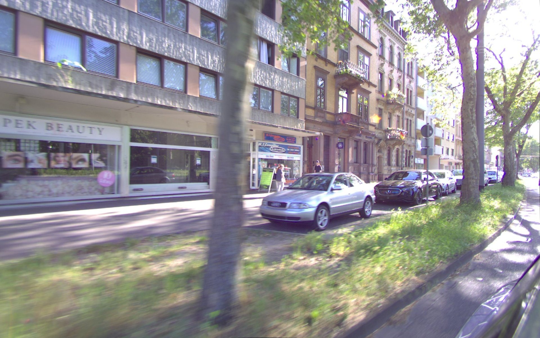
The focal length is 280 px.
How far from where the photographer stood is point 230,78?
2.18m

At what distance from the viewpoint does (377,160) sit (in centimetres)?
2824

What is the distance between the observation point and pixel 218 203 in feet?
36.0

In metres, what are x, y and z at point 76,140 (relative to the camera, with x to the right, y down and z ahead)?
(-6.84, -0.87, 10.03)

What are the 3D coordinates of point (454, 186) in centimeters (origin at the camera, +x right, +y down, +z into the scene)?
(1165, 122, 1731)

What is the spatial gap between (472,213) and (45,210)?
1303 cm

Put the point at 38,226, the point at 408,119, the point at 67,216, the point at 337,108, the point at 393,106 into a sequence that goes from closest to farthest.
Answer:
the point at 38,226
the point at 67,216
the point at 337,108
the point at 393,106
the point at 408,119

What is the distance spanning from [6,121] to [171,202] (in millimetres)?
5604

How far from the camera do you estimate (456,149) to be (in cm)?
5377

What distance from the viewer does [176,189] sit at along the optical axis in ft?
42.0

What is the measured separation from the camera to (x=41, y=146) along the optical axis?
63.5 ft

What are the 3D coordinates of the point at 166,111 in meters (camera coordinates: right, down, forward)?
(-4.13, -2.15, 11.55)

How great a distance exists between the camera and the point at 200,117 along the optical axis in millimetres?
12818

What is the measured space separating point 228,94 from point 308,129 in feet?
50.3

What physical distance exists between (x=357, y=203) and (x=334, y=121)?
1514 centimetres

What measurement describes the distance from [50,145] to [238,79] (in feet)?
75.6

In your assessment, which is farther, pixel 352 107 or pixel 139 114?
pixel 352 107

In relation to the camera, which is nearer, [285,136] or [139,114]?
[139,114]

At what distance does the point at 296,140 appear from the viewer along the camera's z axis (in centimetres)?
1897

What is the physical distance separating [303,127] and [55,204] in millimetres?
14256

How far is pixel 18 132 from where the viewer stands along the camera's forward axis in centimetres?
895

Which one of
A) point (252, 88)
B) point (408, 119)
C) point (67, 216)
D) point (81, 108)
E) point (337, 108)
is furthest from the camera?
point (408, 119)

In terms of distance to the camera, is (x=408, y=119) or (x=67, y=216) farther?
(x=408, y=119)
